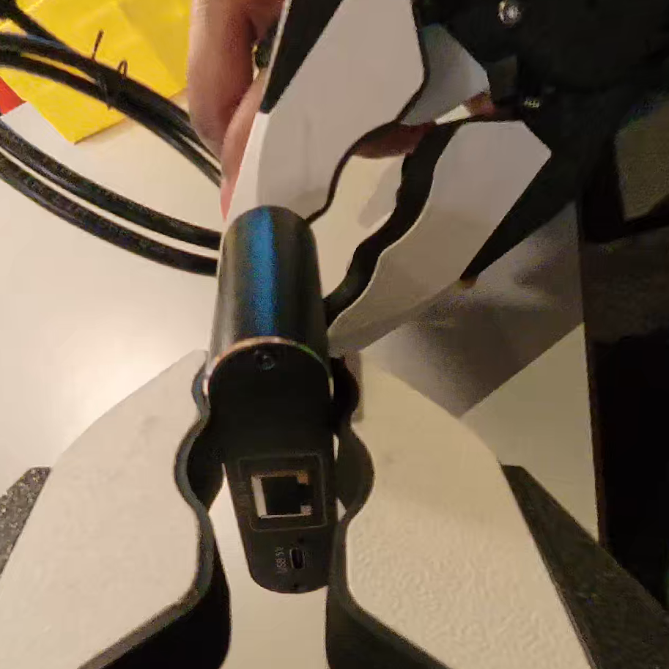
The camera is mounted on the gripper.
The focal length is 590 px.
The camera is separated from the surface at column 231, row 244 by 13 centimeters.
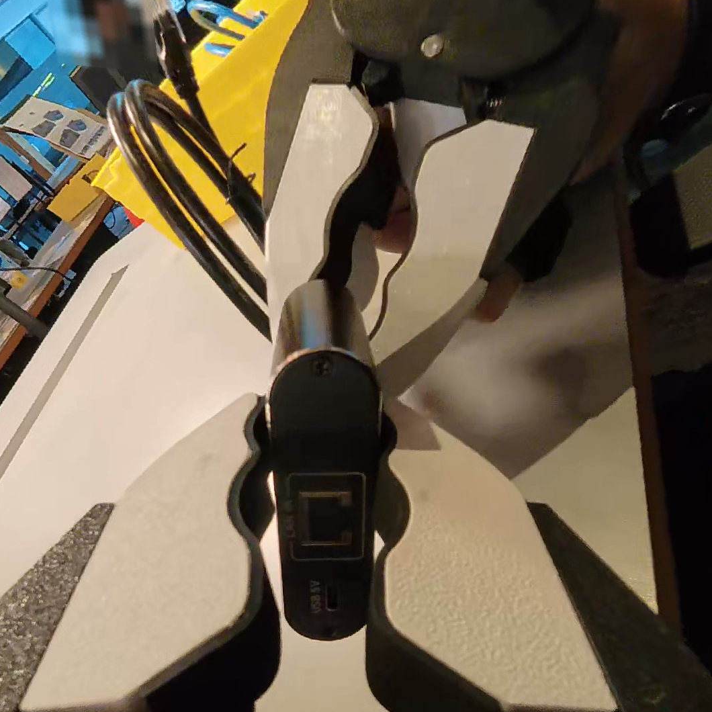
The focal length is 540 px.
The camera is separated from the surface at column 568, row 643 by 7 centimeters.
